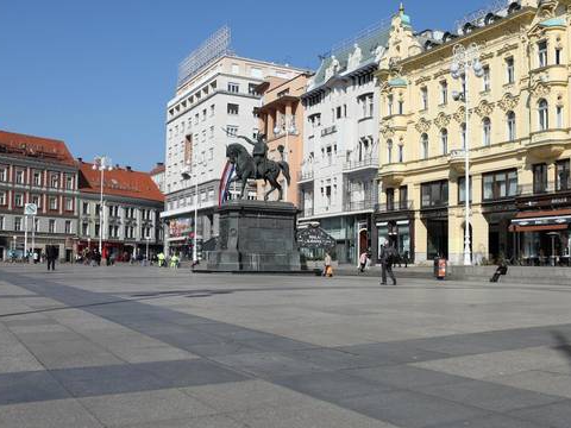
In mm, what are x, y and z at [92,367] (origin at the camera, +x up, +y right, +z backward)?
(-1567, -1964, -7099)

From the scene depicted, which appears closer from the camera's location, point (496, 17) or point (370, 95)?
point (496, 17)

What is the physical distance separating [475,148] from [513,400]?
48290mm

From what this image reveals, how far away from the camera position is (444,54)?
5512 cm

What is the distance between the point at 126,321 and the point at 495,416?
24.7 feet

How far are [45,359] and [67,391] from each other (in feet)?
5.81

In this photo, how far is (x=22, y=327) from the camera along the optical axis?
34.5 feet

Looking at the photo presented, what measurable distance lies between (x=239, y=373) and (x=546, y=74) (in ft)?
142

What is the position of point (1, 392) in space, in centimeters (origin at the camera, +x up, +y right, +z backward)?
(-152, -240, -594)

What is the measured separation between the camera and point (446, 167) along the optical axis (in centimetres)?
5427

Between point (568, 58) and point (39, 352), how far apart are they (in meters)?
43.8

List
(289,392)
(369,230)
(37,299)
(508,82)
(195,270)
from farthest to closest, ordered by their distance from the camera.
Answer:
(369,230) > (508,82) > (195,270) > (37,299) > (289,392)

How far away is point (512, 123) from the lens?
49.0m

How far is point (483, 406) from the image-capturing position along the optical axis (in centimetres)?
543

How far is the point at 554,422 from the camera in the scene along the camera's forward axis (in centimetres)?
490

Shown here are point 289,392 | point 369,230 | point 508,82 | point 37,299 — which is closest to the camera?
point 289,392

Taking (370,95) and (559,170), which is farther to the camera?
(370,95)

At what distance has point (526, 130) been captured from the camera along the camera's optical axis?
155 ft

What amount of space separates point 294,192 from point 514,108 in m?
32.1

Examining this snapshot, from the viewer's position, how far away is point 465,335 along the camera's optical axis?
9.64m

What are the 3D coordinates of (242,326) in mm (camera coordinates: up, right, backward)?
(-1742, -671, -10729)

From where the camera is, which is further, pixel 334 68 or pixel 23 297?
pixel 334 68

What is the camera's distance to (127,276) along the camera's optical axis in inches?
1270
